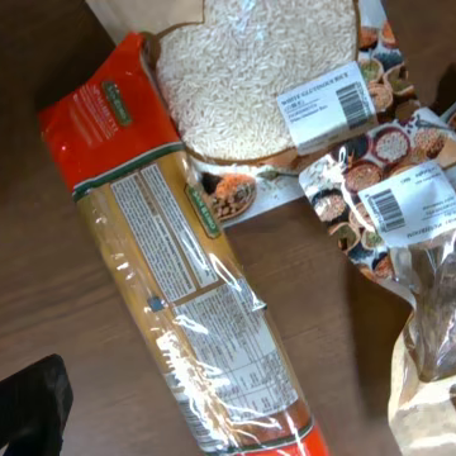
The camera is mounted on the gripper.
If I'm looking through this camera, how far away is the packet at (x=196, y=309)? Roughly 23.5 centimetres from the viewpoint.
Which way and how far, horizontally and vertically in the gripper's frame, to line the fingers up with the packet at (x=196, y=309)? Move the gripper 4.5 centimetres left and 7.0 centimetres down.
